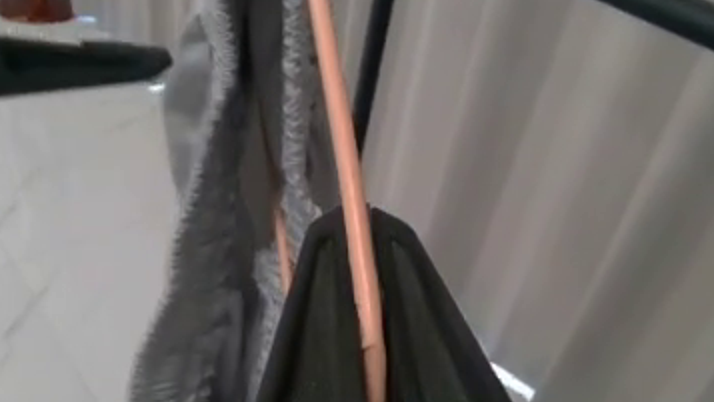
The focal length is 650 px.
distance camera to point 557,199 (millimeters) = 1362
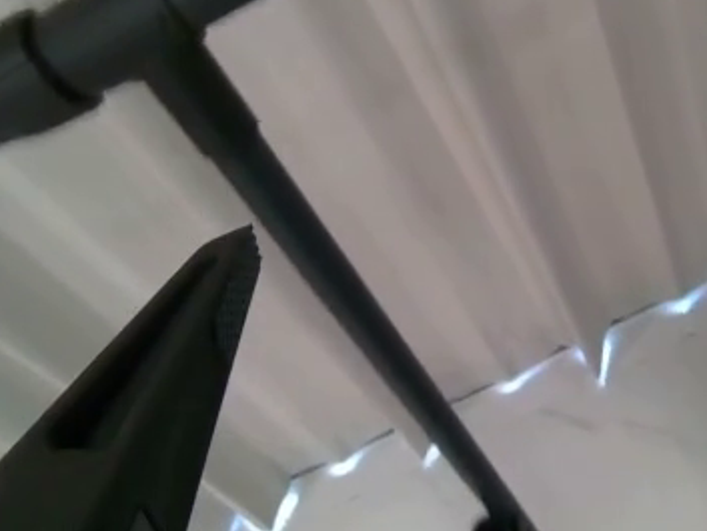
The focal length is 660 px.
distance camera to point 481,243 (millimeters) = 1134
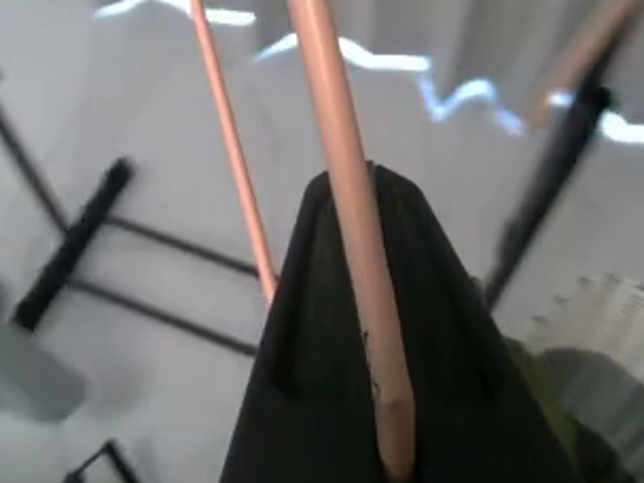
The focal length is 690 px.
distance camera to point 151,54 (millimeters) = 1527
